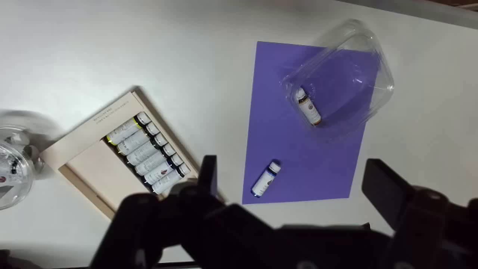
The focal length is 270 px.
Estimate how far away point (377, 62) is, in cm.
55.0
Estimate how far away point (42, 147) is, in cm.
45.8
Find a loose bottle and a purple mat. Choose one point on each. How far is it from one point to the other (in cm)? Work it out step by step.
Loose bottle: at (265, 179), depth ≈ 55.2 cm
Purple mat: at (295, 164), depth ≈ 58.5 cm
Difference in the image plane ≈ 7.1 cm
Depth difference = 58.5 - 55.2 = 3.3 cm
Straight-line distance = √(difference in the image plane² + depth difference²) = √(7.1² + 3.3²) = 7.8 cm
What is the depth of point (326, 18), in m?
0.50
